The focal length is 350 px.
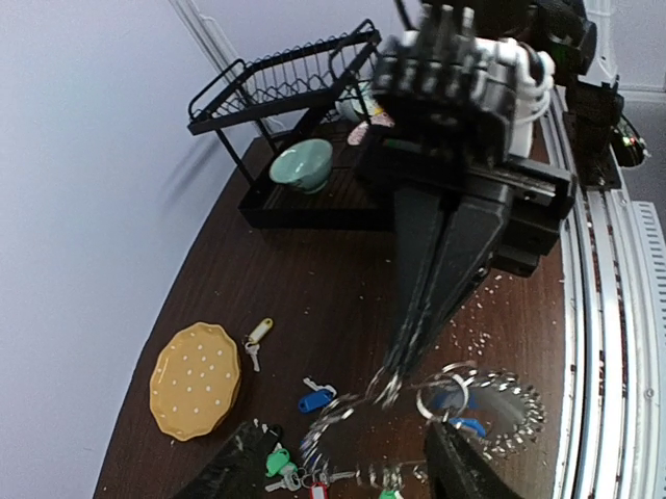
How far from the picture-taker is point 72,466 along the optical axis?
431mm

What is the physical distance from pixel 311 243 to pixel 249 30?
1.799 ft

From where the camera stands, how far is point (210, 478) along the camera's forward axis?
2.43 inches

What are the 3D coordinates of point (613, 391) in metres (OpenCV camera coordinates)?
(0.298, 0.145, 0.288)

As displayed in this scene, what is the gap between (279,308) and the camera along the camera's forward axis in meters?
0.531

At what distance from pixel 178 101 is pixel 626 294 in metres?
0.889

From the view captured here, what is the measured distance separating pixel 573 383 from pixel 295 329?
1.236 feet

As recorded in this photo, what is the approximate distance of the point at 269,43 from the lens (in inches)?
27.82

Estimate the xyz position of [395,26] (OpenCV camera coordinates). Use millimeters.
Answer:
(108, -476, 601)

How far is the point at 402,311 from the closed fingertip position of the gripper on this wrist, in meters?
0.058

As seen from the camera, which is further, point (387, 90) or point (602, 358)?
point (602, 358)

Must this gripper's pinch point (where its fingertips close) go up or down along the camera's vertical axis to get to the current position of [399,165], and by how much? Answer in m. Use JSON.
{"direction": "up", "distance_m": 0.092}

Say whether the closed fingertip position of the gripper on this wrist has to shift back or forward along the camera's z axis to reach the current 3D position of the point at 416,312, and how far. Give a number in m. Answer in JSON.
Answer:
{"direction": "forward", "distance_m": 0.041}

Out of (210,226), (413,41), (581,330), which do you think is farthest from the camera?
(210,226)

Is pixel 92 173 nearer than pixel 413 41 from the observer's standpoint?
No

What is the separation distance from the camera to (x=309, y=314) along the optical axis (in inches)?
19.83

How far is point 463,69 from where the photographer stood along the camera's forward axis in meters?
0.067

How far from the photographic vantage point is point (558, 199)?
0.127 metres

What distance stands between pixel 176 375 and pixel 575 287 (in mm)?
612

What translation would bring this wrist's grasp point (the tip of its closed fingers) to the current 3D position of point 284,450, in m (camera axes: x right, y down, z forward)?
(-0.074, 0.186, 0.296)

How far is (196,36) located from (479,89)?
0.884 m

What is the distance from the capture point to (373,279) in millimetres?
498

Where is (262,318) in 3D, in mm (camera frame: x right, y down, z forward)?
(-126, 92, 533)

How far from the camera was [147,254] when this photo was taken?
0.627 metres

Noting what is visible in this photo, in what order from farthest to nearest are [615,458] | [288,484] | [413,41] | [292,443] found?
1. [292,443]
2. [288,484]
3. [615,458]
4. [413,41]

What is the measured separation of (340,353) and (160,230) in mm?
465

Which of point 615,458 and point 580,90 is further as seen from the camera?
point 580,90
